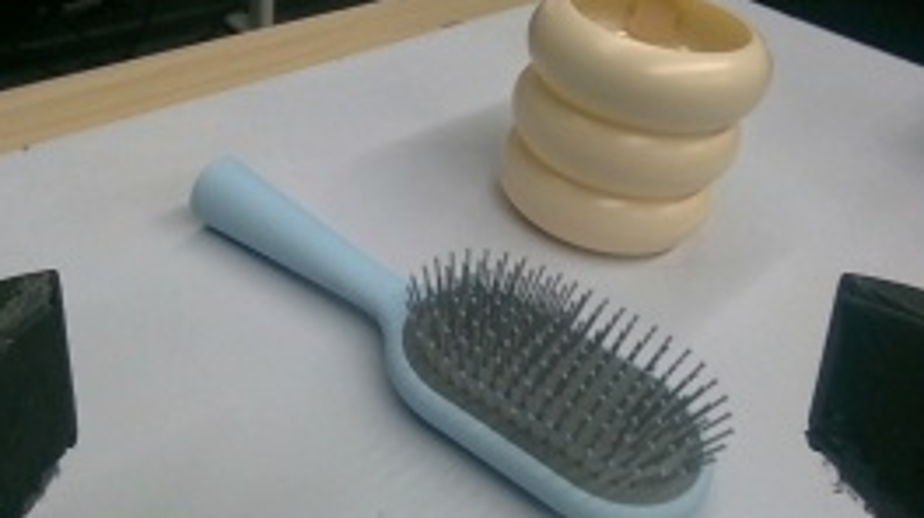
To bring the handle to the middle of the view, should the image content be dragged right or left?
right
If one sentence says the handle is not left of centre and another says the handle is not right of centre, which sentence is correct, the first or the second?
the second
